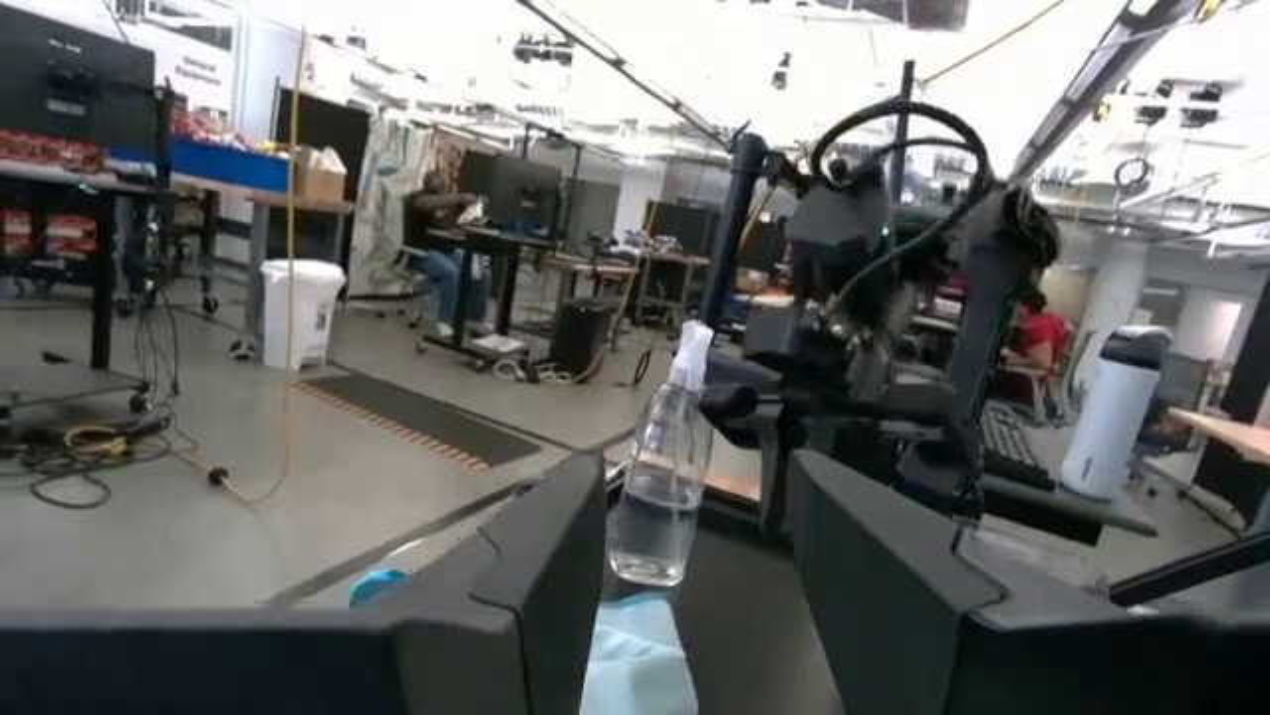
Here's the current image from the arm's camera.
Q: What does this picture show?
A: A gripper's two dark jaws are open in front of a clear spray bottle and a light blue cloth, with a large workshop or lab behind them.
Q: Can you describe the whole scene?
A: Two dark gripper jaws frame a clear spray bottle partly filled with liquid and a light blue cloth on a dark surface, with black robotic equipment just beyond. Behind them is a bright, busy workshop with desks, monitors, cables, a white bin and a black floor mat with a striped edge. A person sits at a desk toward the left, and someone in red is on the right.
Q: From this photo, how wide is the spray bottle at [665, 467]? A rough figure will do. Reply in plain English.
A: I'd put it at 74 mm.
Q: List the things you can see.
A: Spray bottle, blue cloth, gripper jaws, white tumbler with dark lid, keyboard, white bin, desks, monitors, cables, floor mat, people
